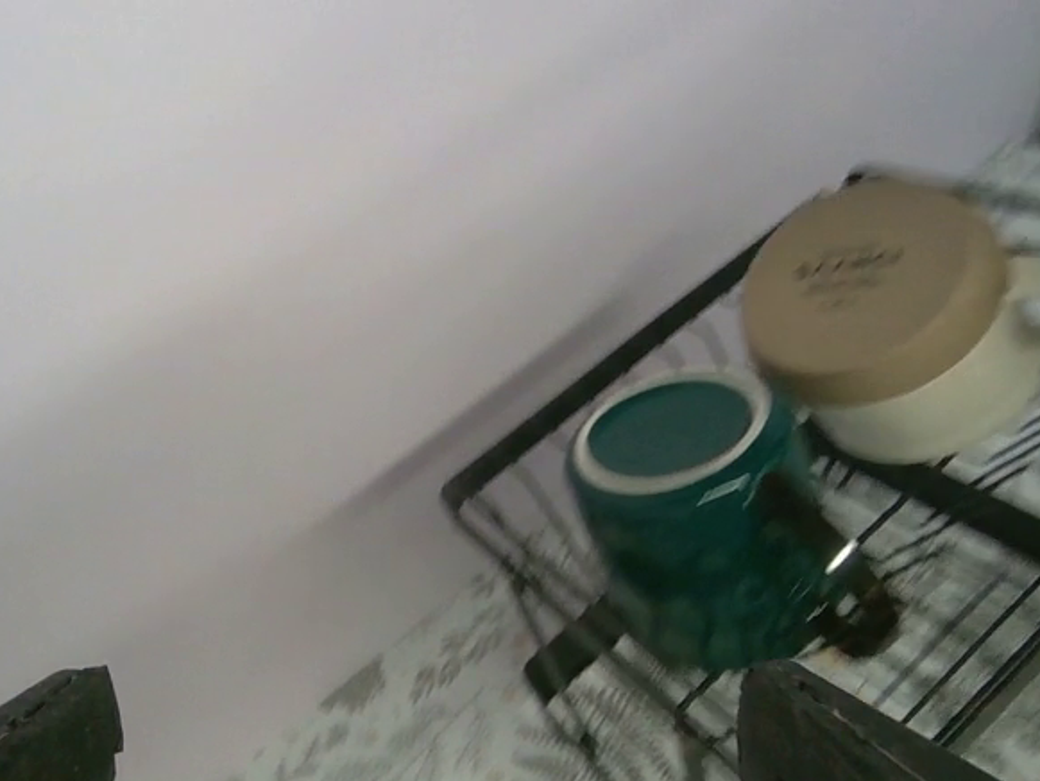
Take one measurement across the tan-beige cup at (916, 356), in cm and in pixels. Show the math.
Physical span: about 9.7 cm
Edges: (880, 462), (968, 206)
Span in the image = sqrt((968 - 880)^2 + (462 - 206)^2) = 271 px
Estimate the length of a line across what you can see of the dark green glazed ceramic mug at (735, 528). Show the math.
Physical span: about 8.5 cm
Edges: (610, 596), (815, 486)
Span in the image = sqrt((815 - 610)^2 + (596 - 486)^2) = 233 px
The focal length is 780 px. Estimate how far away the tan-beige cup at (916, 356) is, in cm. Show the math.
Depth = focal length * physical span / span in the image = 780 * 9.7 / 271 = 27.9 cm
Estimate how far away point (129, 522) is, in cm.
44.0
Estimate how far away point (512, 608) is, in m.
0.59
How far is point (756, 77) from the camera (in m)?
0.53
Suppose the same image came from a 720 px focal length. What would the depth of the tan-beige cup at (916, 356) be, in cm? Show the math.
Depth = focal length * physical span / span in the image = 720 * 9.7 / 271 = 25.8 cm
